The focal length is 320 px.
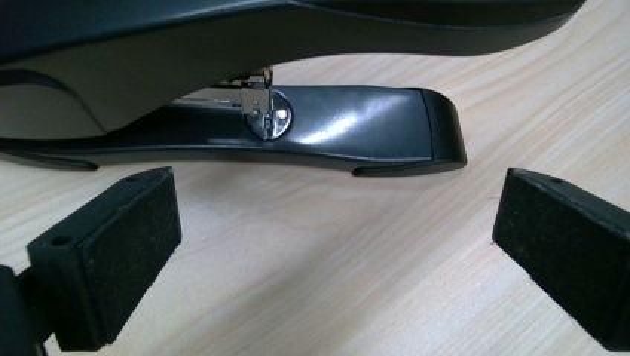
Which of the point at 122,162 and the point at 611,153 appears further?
the point at 611,153

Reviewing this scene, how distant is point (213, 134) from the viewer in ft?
0.50

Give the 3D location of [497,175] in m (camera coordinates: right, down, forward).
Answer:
(0.101, -0.001, 0.179)

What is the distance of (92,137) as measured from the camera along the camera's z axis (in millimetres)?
145

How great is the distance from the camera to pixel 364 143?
0.521ft

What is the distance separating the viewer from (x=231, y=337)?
13.6 cm

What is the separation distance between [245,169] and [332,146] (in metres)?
0.05

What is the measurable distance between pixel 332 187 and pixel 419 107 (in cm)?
6.2

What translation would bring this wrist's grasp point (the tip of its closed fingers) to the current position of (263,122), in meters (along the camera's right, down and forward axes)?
(-0.035, -0.029, 0.044)

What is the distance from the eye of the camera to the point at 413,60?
205 mm

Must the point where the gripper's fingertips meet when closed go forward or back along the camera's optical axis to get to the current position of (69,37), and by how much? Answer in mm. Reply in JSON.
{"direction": "back", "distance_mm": 31}

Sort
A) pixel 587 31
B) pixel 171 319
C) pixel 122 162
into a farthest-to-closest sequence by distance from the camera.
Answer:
pixel 587 31 > pixel 122 162 > pixel 171 319

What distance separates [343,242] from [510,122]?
12.8 cm

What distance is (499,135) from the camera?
0.19m

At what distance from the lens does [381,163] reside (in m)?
0.16

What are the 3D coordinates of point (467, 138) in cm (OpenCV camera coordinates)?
(8.8, -2.3, 18.6)

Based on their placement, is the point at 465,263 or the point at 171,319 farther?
the point at 465,263

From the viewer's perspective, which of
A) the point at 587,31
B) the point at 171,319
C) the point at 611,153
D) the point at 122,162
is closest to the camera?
the point at 171,319

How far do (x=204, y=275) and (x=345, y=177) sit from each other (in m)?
0.08

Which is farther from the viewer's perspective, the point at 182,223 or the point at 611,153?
the point at 611,153

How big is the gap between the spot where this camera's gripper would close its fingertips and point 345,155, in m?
0.05

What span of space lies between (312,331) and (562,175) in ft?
0.54

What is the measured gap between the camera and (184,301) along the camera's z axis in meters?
0.14

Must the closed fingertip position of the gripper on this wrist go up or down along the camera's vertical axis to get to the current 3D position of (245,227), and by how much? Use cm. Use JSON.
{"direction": "down", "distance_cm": 2.2}

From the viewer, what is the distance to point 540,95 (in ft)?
0.67

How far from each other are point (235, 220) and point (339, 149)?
0.06 meters

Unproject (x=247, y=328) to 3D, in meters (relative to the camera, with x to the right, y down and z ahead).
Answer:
(-0.029, 0.065, 0.138)
